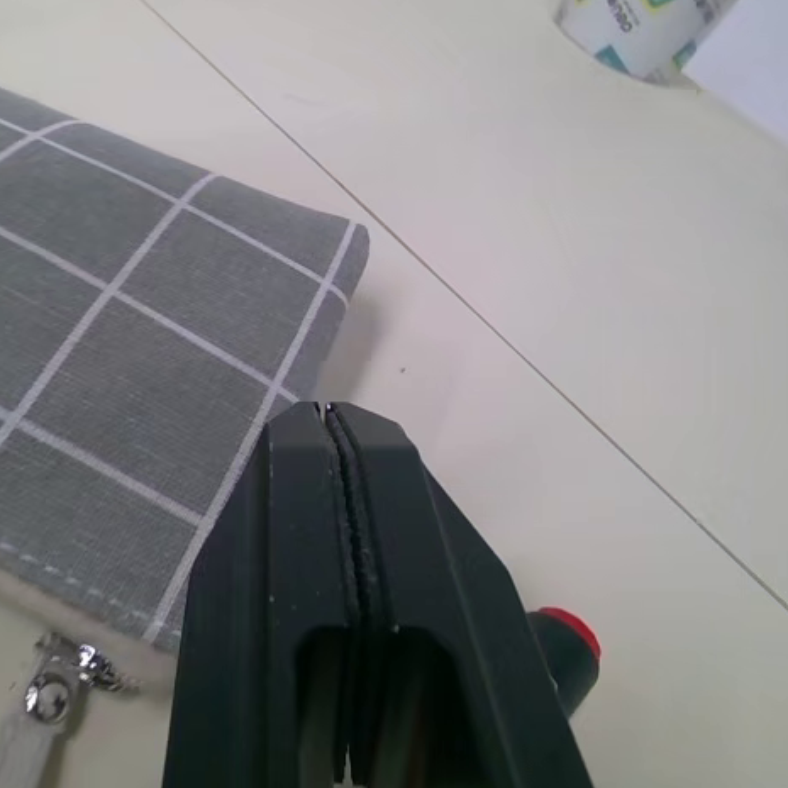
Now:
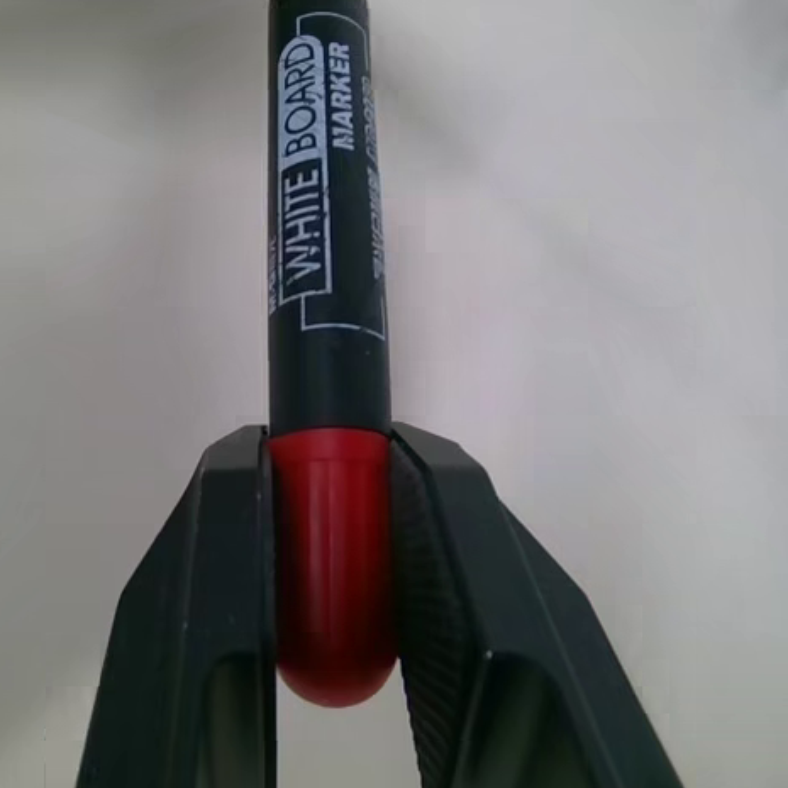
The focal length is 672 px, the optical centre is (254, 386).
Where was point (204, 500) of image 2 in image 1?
on the gripper
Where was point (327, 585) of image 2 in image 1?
moved
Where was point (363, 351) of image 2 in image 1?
moved
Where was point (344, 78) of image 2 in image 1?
out of view
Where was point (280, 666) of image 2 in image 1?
on the gripper
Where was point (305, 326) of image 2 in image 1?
moved
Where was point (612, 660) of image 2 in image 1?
on the gripper
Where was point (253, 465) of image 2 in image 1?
on the gripper
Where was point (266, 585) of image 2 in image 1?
on the gripper
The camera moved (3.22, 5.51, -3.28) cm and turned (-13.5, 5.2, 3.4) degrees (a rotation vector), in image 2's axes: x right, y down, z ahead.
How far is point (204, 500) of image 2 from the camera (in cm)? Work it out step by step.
Same point in image 1: it moves with the camera, so can't triangulate
Estimated depth: about 7.0 cm
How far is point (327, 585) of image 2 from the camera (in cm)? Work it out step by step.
Same point in image 1: it moved, so can't triangulate
Estimated depth: about 7.7 cm
